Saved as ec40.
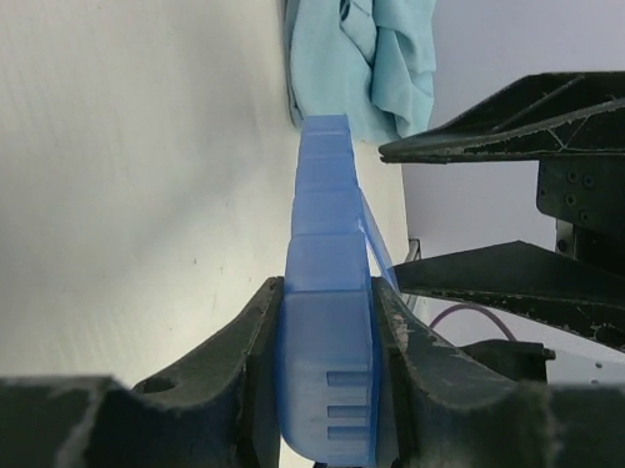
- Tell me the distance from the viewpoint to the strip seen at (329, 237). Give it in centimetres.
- 14.2 centimetres.
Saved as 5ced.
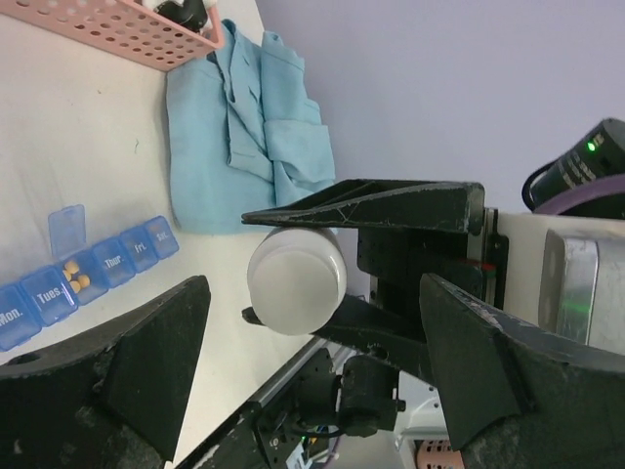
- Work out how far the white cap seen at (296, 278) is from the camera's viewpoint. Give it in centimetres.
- 16.5 centimetres.
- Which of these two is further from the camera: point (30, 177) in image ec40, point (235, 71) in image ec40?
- Point (235, 71) in image ec40.
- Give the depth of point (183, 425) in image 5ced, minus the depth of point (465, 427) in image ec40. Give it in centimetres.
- 31.8 centimetres.
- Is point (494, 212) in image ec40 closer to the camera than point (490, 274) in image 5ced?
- No.
